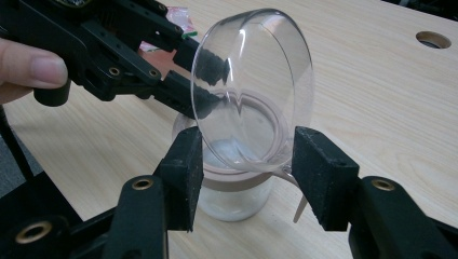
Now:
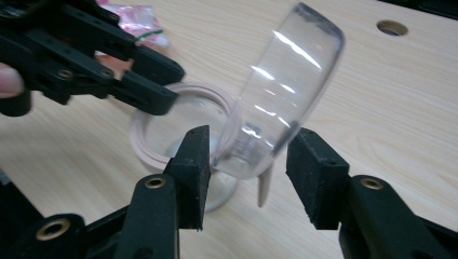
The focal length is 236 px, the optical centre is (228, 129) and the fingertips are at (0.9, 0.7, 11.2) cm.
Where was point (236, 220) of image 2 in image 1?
[267, 232]
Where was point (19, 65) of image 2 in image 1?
[71, 57]
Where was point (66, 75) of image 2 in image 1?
[115, 73]
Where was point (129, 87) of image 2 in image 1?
[172, 89]
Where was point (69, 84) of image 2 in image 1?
[116, 83]
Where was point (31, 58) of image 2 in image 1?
[84, 52]
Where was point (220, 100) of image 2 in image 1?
[267, 110]
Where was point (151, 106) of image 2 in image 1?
[191, 109]
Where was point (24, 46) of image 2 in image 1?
[79, 39]
